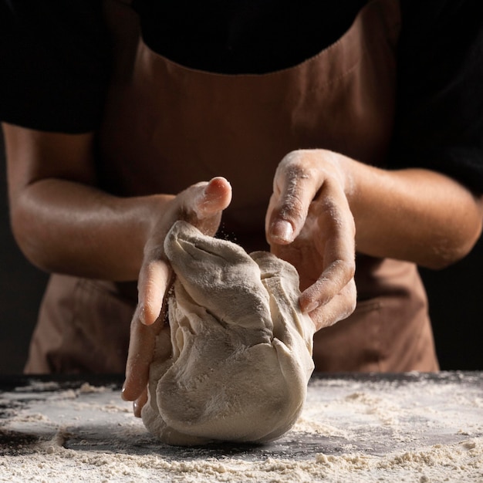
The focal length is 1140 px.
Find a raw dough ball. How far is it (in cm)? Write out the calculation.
Location: (228, 345)
Edge pixels: (225, 440), (231, 243)
Size in the image = √((231 - 225)² + (440 - 243)²) = 197 px
Real size ≈ 16.5 cm
Depth = focal length · real size / size in the image = 1140 · 16.5 / 197 = 95.5 cm
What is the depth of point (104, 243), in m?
1.225
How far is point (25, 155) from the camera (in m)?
1.328
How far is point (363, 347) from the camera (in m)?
1.340
